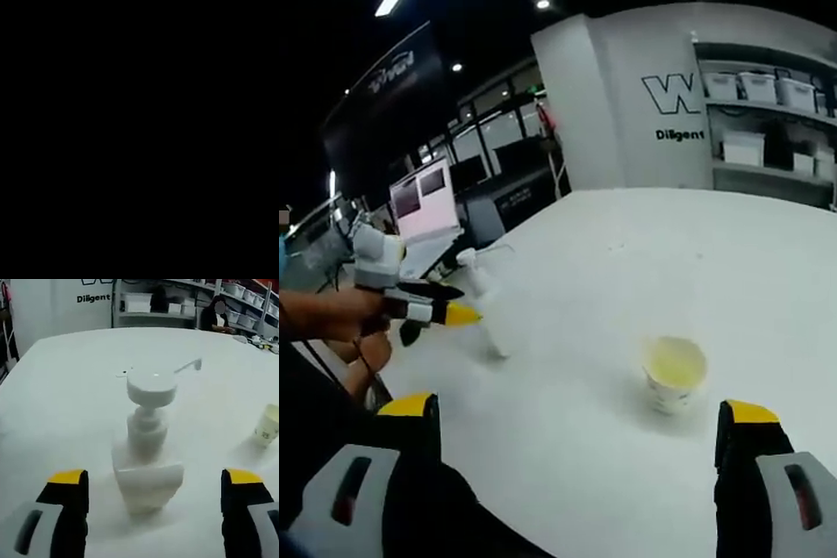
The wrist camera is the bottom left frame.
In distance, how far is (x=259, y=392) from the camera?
1.452ft

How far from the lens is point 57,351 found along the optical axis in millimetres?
627

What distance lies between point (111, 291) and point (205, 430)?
2.664 meters

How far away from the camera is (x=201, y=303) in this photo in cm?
225.7

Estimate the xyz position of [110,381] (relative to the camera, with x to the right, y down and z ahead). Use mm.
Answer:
(-84, -104, 440)

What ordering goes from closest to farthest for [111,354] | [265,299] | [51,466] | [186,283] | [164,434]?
[164,434] < [51,466] < [111,354] < [186,283] < [265,299]

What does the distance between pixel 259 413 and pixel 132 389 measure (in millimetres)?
443

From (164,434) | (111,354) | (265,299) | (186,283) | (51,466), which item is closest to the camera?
(164,434)

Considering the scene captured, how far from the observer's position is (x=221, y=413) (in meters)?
0.358

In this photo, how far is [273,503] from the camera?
5.1 cm

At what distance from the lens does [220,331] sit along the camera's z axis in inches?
70.07

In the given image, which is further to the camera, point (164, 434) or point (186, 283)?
point (186, 283)

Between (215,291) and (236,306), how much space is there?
3.828 feet

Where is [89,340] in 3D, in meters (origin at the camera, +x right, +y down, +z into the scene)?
(-0.275, -0.403, 0.725)

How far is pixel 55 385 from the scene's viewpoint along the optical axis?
16.67 inches

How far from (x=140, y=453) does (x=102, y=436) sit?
0.631ft

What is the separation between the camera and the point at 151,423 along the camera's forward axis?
0.108m

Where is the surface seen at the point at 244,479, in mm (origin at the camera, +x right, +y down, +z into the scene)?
(69, 43, 83)

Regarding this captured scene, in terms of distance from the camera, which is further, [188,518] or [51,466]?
[51,466]

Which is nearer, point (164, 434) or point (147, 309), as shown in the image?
point (164, 434)

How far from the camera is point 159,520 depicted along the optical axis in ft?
0.642

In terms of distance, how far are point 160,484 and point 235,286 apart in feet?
10.949

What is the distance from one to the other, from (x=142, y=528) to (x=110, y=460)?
12.8cm
